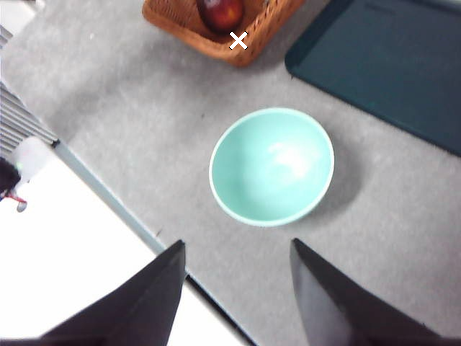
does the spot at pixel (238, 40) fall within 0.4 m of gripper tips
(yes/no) Yes
